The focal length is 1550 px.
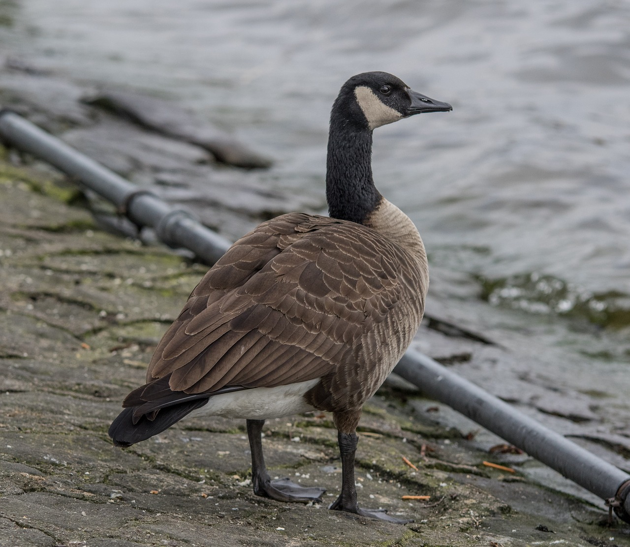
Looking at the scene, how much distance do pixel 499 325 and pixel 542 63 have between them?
15118 millimetres

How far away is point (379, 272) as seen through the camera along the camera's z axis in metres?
7.37

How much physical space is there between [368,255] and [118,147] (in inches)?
471

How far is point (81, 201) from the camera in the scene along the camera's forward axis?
1501 centimetres

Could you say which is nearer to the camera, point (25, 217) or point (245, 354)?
point (245, 354)

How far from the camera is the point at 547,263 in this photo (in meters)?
17.6

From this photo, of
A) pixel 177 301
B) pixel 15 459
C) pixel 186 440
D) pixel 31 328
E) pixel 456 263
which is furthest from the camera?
pixel 456 263

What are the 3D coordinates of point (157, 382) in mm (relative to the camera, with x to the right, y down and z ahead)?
(-622, 433, 6141)

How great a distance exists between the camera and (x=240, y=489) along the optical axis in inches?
290

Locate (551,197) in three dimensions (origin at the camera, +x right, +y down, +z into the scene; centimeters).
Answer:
(310, -100, 2039)

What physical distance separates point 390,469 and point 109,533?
9.67ft

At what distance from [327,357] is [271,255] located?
0.67 m

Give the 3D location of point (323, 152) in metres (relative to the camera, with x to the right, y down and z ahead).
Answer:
(0.13, -1.89, 24.28)

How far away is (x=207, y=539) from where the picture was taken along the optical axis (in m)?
5.71

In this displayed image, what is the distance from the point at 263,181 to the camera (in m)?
20.8

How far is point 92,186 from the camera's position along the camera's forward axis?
14.5 m

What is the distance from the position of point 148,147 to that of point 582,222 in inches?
220

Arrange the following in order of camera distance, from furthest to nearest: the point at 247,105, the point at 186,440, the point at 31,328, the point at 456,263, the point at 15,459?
the point at 247,105 > the point at 456,263 > the point at 31,328 > the point at 186,440 > the point at 15,459

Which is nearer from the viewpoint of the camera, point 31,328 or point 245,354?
point 245,354

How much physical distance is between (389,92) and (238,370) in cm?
313

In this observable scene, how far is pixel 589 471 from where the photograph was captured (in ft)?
26.2

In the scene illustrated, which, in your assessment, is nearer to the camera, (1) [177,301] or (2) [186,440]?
(2) [186,440]

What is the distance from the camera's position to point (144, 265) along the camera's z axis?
1252 centimetres
